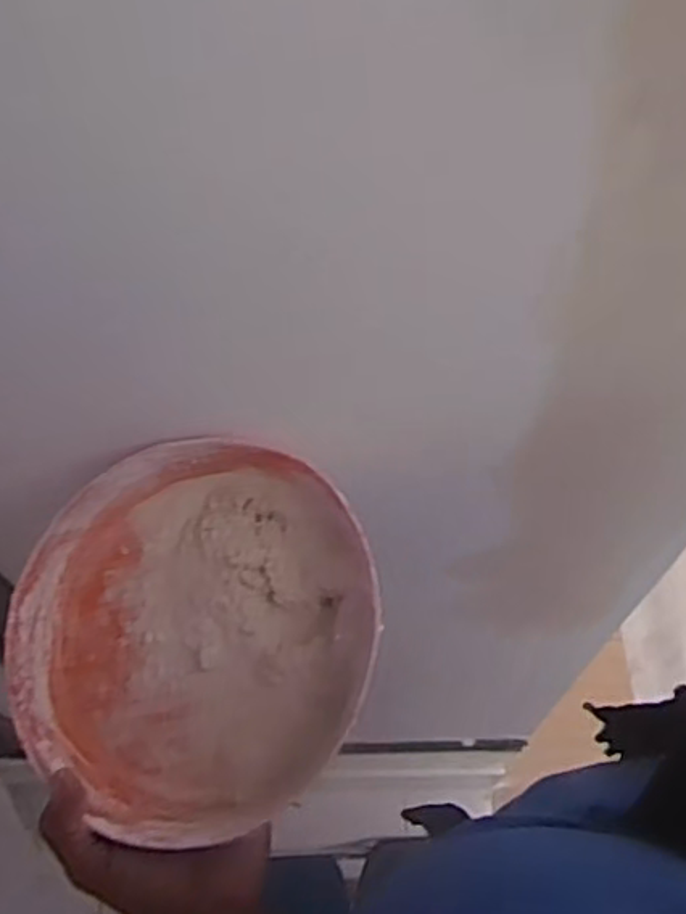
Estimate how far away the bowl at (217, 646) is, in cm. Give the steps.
Edges: (192, 438), (192, 848)
Actual size ≈ 23.1 cm
Size in the image = 848 − 438 = 410 px
Focal length ≈ 920 px
Depth = focal length × actual size / size in the image = 920 × 23.1 / 410 = 51.8 cm
